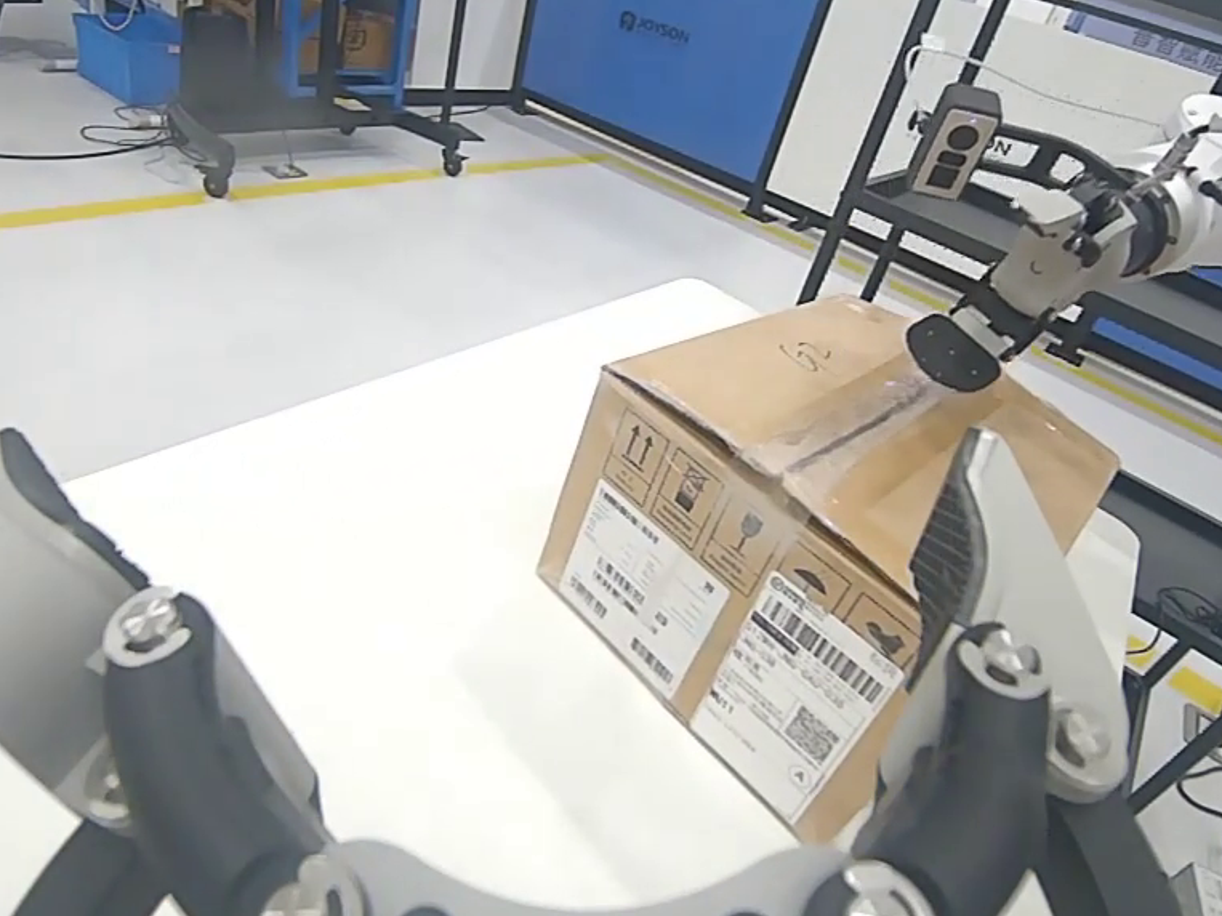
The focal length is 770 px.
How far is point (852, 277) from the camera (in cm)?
316.7
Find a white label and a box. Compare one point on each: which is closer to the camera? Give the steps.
White label: at (630, 578), depth: about 45.1 cm
Box: at (766, 466), depth: about 37.5 cm
Depths: 37.5 < 45.1
Closer to the camera: box
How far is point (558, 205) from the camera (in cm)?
302.9
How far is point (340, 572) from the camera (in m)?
0.469
